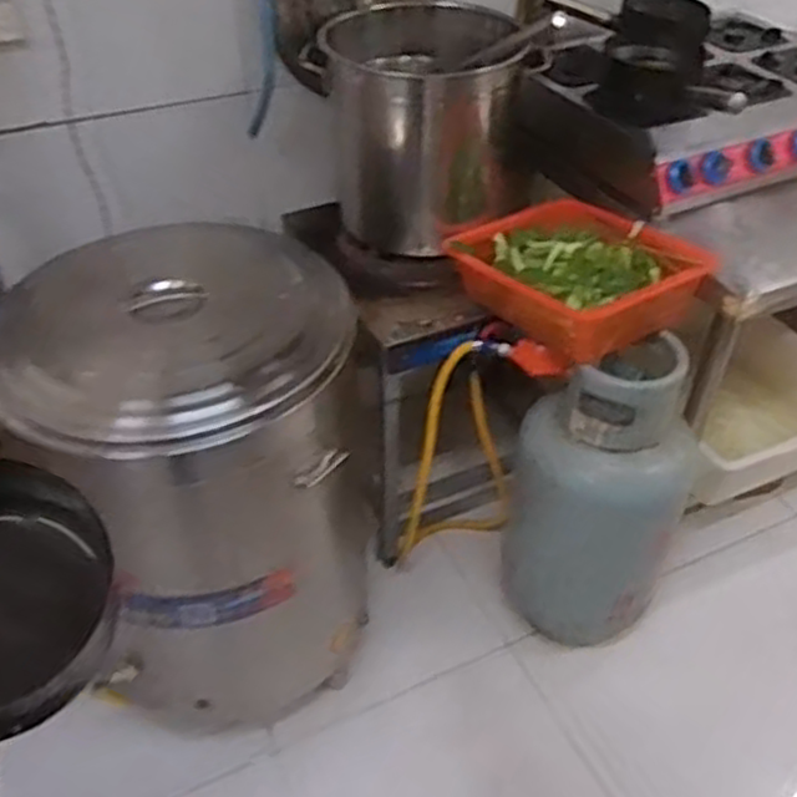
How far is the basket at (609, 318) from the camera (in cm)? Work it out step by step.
Edge pixels: (513, 359), (716, 259)
Physical size: about 39.3 cm
Apparent size = sqrt((716 - 513)^2 + (359 - 259)^2) = 226 px
Focal length: about 860 px
Depth = focal length * physical size / apparent size = 860 * 39.3 / 226 = 149.5 cm
